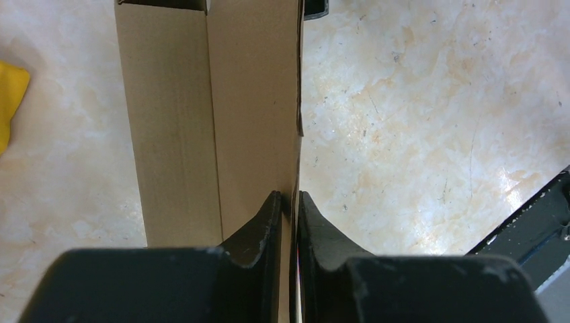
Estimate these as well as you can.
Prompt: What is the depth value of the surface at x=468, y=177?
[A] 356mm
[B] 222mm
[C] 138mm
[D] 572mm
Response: A

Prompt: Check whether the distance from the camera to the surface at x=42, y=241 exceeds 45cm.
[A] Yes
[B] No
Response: B

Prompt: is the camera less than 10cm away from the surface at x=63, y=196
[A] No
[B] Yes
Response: A

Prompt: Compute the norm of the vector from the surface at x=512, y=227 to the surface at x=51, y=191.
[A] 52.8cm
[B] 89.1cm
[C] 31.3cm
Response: A

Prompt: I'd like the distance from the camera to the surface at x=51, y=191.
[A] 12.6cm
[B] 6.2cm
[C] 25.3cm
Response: C

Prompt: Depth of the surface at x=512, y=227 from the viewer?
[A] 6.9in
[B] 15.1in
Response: B

